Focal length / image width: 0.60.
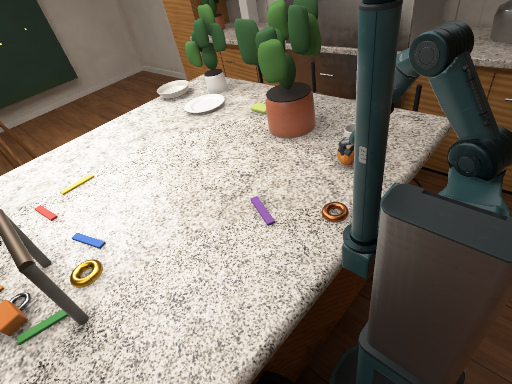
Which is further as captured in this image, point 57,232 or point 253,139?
point 253,139

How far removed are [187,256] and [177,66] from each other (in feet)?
16.86

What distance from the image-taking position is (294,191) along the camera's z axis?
1193 mm

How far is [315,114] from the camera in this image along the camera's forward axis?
162.7cm

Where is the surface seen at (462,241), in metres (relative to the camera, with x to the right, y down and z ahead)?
(0.282, 0.068, 0.426)

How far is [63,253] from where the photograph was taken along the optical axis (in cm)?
115.3

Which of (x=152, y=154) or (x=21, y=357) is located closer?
(x=21, y=357)

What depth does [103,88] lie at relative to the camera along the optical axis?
5791mm

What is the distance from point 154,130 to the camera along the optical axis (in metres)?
1.82

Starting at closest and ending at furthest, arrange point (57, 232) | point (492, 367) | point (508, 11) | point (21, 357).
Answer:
point (21, 357), point (57, 232), point (492, 367), point (508, 11)

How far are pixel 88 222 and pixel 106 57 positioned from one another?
18.140ft

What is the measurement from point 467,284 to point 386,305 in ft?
0.67

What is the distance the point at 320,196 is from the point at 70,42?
5851 millimetres

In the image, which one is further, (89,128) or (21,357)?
(89,128)

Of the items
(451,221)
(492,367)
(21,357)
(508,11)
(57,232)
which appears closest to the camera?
(451,221)

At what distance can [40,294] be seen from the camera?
1.02 meters

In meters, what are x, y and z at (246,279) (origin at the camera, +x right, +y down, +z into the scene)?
(-0.028, 0.261, 0.929)

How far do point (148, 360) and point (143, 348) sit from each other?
0.127 ft

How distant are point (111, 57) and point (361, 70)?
6.46 meters

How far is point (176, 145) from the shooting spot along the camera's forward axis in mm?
1632

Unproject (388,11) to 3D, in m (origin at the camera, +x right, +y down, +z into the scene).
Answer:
(0.162, -0.220, 0.380)

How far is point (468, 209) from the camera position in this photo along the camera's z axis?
1.526 feet

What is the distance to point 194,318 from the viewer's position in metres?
0.86
